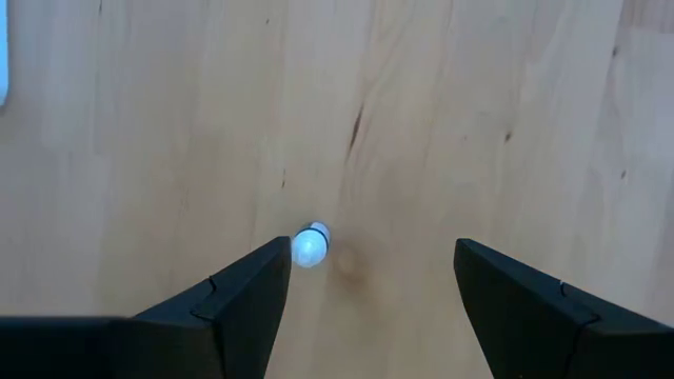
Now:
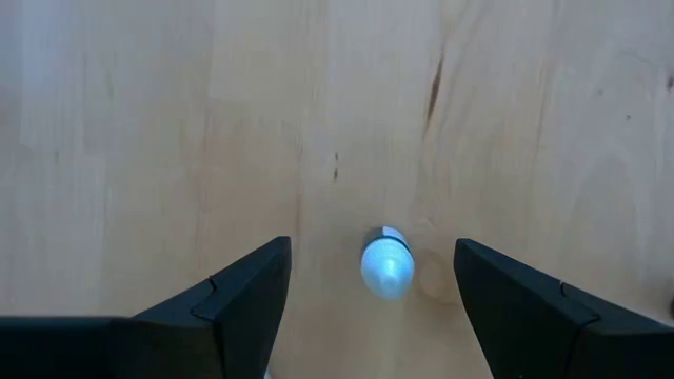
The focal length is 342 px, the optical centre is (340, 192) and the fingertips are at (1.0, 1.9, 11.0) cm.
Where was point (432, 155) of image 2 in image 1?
[351, 173]
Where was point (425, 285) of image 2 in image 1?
[341, 266]
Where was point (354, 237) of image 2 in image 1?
[292, 230]
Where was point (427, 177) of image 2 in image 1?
[346, 189]
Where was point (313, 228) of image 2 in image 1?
[263, 223]
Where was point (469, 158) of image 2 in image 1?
[376, 177]
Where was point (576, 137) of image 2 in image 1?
[448, 168]
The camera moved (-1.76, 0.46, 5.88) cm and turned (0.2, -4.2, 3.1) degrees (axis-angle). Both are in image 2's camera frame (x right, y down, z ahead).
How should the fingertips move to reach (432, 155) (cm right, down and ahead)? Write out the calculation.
In image 1: (351, 173)
Lens distortion: small
With the camera's turn undone = (351, 173) rotated by (-0.2, 4.2, -3.1) degrees = (375, 173)
Parallax in x = 375 - 432 = -57 px
Pixels from centre = 375 - 340 = 35 px
Depth = (focal length * move right - pixels from centre * move ahead) / parallax = (342 * (-1.76) - 35 * 5.88) / (-57) = (-601.92 - 205.8) / (-57) = -807.72 / (-57) = 14.2 cm
Right of the camera = (x - centre x) * depth / focal length = (432 - 340) * 14.2 / 342 = 3.8 cm
Down from the camera = (y - centre y) * depth / focal length = (155 - 192) * 14.2 / 342 = -1.5 cm
Offset = (right, down, depth) - fingertips = (3.8, -1.5, 14.2) - (1.0, 1.9, 11.0) = (2.8, -3.4, 3.2) cm
Is that point where the fingertips would close? no
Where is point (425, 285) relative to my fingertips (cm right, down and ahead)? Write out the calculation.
In image 1: (341, 266)
Lens distortion: small
With the camera's turn undone = (341, 266) rotated by (-0.2, 4.2, -3.1) degrees = (370, 267)
Parallax in x = 370 - 425 = -55 px
Pixels from centre = 370 - 340 = 30 px
Depth = (focal length * move right - pixels from centre * move ahead) / parallax = (342 * (-1.76) - 30 * 5.88) / (-55) = (-601.92 - 176.4) / (-55) = -778.32 / (-55) = 14.2 cm
Right of the camera = (x - centre x) * depth / focal length = (425 - 340) * 14.2 / 342 = 3.5 cm
Down from the camera = (y - centre y) * depth / focal length = (285 - 192) * 14.2 / 342 = 3.9 cm
Offset = (right, down, depth) - fingertips = (3.5, 3.9, 14.2) - (1.0, 1.9, 11.0) = (2.5, 2.0, 3.2) cm
Is that point where the fingertips would close? no
